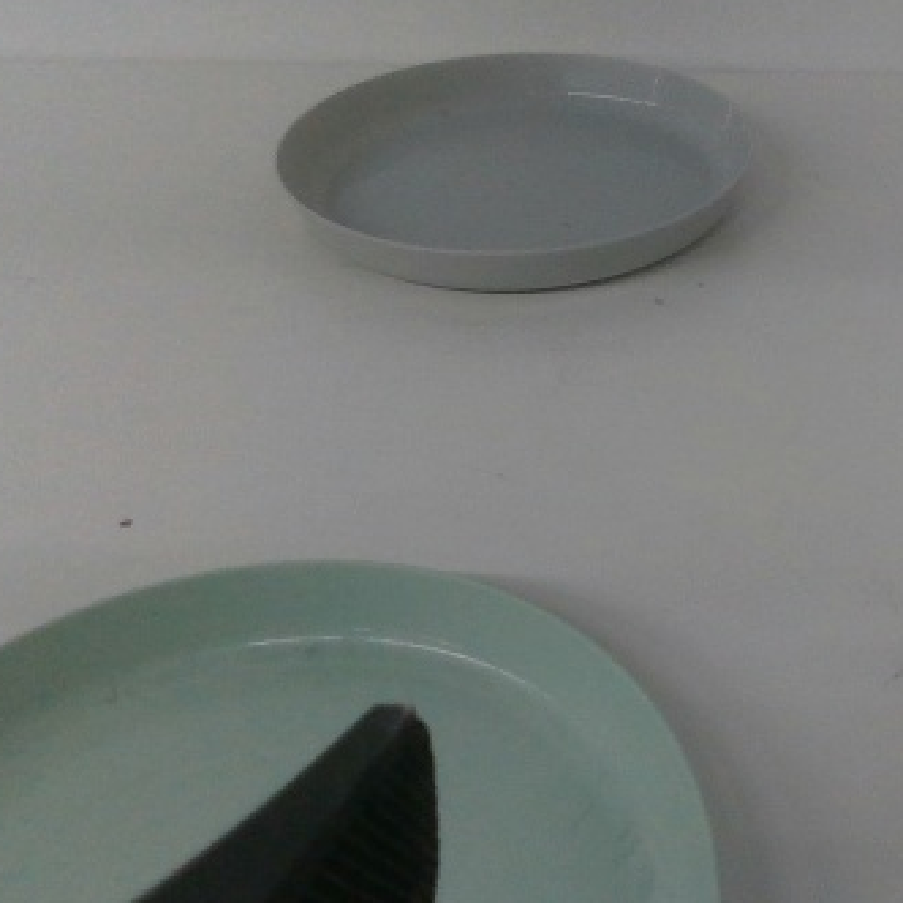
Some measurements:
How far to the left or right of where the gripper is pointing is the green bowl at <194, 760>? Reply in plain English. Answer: My estimate is 10.7 centimeters left.
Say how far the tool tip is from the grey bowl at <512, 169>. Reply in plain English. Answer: 43.2 centimeters in a straight line.
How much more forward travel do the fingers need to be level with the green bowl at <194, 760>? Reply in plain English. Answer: Close to 13.1 centimeters.
